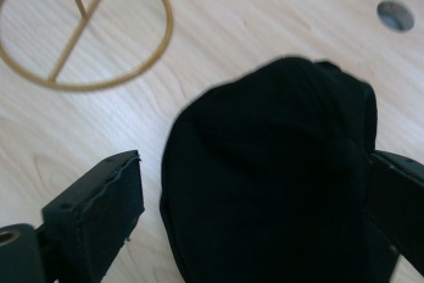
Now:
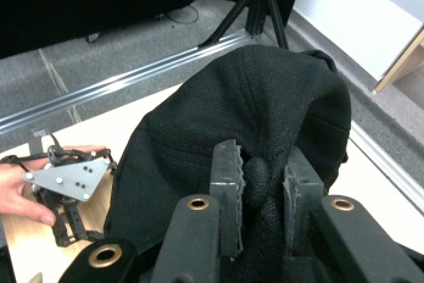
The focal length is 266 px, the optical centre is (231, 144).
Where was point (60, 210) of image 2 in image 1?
out of view
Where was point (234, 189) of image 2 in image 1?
moved
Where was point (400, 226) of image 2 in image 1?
out of view
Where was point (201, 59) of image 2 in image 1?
out of view
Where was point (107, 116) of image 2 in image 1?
out of view
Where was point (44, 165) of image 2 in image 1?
out of view
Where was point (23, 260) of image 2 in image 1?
out of view
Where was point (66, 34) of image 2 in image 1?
out of view
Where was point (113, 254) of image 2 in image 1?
on the gripper
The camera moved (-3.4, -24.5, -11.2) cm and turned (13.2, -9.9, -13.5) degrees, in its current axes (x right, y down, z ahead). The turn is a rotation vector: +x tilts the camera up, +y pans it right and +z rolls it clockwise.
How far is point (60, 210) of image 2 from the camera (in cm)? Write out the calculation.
Same point in image 1: out of view, so can't triangulate
Depth: about 35.1 cm
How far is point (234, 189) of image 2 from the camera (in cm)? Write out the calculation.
Same point in image 1: it moved, so can't triangulate
Depth: about 7.8 cm
